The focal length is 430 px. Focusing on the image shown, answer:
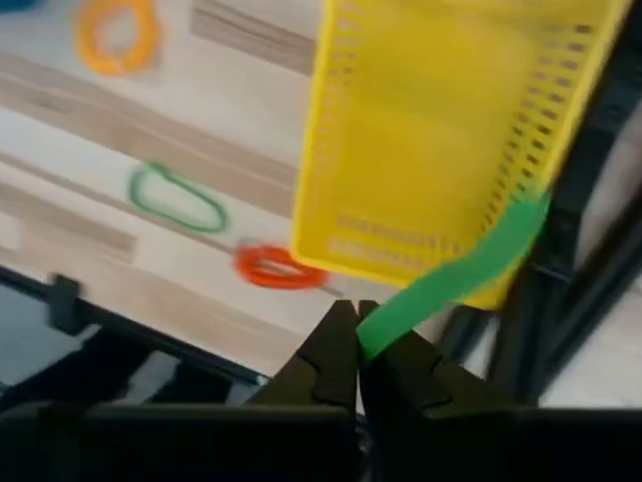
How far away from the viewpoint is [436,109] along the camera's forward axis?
247 millimetres

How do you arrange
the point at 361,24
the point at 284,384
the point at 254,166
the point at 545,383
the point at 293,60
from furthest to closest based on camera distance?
the point at 254,166 → the point at 293,60 → the point at 361,24 → the point at 545,383 → the point at 284,384

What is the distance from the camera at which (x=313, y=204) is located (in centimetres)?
24.5

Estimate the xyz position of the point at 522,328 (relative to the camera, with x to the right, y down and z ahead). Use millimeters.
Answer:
(95, 42, 207)

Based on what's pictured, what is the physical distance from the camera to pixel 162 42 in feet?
0.863

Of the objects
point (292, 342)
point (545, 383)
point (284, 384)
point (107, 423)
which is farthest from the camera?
point (292, 342)

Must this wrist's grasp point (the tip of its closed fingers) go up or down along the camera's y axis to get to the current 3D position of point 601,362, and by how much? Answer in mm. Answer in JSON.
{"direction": "down", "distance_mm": 62}

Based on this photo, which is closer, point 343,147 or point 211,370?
point 343,147

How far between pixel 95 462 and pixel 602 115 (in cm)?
24.6

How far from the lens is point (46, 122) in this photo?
0.300 meters

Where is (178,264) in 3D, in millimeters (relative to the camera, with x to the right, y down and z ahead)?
(-108, 18, 329)

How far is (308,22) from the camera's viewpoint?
244mm

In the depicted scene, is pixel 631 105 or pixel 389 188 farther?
pixel 389 188

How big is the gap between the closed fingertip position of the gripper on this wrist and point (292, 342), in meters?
0.240

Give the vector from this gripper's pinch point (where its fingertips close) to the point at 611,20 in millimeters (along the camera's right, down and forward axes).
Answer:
(104, -104, 61)

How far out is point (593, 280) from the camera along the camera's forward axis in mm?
255

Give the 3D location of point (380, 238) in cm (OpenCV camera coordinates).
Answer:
(3.6, -0.1, 26.8)

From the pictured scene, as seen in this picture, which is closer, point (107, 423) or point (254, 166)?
point (107, 423)

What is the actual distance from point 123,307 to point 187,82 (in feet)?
0.638

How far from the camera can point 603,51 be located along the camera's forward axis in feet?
0.575

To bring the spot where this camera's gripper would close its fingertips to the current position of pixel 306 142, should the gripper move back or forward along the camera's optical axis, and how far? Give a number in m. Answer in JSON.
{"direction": "forward", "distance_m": 0.101}

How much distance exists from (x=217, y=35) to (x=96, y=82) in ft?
0.297

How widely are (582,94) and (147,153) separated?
0.834ft

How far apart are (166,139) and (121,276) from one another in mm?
124

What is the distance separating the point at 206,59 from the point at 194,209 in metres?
0.100

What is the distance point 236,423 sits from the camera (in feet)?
0.115

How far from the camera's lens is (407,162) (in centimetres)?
26.2
